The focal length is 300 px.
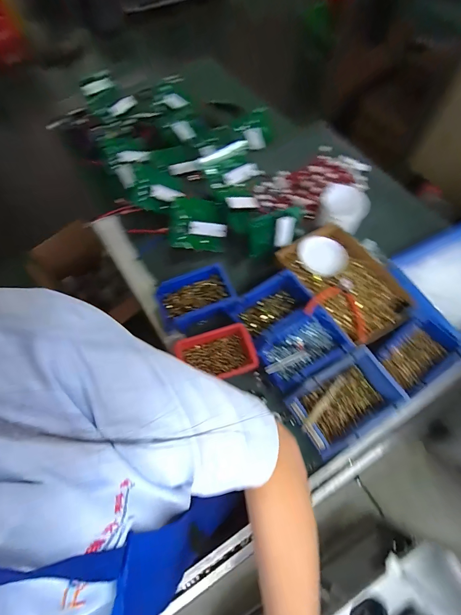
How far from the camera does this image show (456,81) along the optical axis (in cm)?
136.6

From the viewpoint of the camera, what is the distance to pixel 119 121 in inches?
41.13

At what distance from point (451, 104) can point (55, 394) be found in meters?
1.905

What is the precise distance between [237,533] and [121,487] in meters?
0.449

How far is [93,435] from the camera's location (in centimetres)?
16.6

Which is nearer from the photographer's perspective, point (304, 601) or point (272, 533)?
point (304, 601)

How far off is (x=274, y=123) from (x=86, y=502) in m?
1.133

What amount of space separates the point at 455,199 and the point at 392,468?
1470mm

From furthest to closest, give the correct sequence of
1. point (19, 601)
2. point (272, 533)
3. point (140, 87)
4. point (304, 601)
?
point (140, 87) > point (272, 533) > point (304, 601) > point (19, 601)

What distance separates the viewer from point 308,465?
0.556 m

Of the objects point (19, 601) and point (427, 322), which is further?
point (427, 322)

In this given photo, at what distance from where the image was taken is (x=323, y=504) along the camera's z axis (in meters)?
0.563

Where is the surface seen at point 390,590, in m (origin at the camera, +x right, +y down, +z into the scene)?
(0.194, 0.343, 0.361)

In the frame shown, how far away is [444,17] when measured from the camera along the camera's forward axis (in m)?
1.434

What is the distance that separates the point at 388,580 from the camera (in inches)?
14.43

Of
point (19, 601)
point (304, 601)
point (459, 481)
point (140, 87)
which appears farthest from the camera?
point (140, 87)

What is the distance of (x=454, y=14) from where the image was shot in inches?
55.63

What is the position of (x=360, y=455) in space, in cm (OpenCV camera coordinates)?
(25.4, 28.9, 59.0)

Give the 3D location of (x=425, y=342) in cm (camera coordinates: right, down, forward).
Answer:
(39.9, 7.0, 62.6)

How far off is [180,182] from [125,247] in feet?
0.822

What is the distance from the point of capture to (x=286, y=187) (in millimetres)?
852

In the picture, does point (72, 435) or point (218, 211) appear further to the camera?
point (218, 211)

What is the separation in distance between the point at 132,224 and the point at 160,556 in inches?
27.59
